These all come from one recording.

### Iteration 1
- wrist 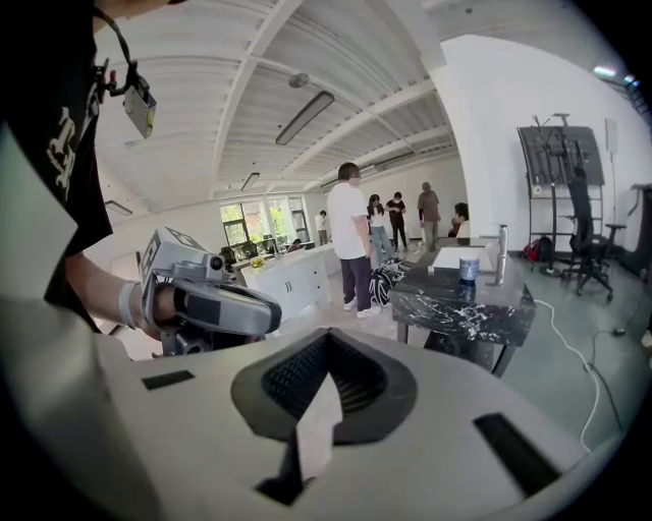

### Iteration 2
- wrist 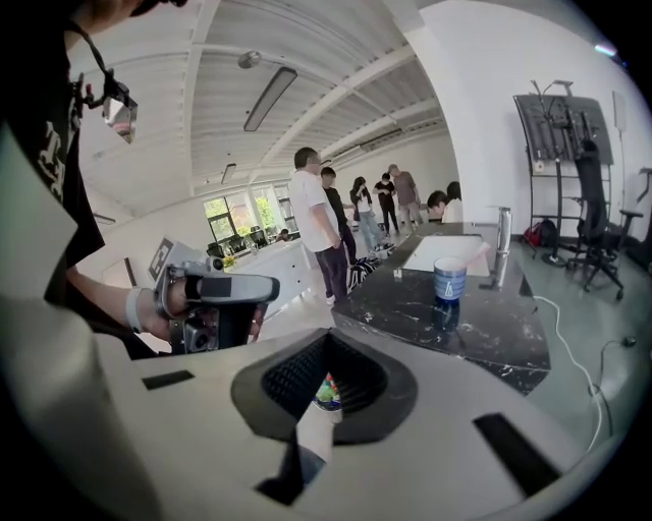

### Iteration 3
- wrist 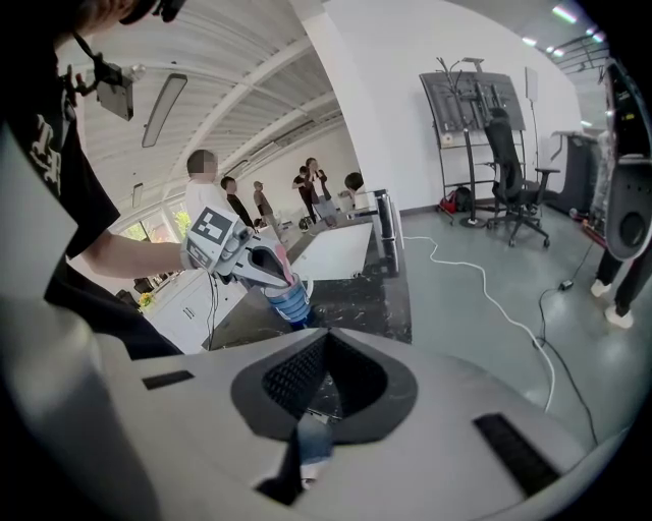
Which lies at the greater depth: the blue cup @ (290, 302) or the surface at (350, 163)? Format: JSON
{"result": "surface at (350, 163)"}
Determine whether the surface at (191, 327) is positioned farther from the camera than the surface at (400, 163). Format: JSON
{"result": false}
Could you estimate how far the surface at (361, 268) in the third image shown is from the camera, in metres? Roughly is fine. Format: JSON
{"result_m": 0.4}
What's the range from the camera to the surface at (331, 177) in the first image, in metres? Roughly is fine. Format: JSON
{"result_m": 5.0}
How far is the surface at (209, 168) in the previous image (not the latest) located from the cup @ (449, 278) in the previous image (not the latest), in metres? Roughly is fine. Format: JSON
{"result_m": 4.5}
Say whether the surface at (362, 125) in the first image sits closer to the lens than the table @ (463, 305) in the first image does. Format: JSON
{"result": false}
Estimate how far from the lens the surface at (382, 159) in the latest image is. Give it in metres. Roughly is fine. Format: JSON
{"result_m": 1.1}
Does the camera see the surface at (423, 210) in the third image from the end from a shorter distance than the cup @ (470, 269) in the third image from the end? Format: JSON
{"result": false}
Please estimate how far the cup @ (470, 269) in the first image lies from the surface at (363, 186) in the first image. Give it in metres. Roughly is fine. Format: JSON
{"result_m": 6.0}
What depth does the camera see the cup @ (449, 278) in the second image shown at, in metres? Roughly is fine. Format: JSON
{"result_m": 0.3}
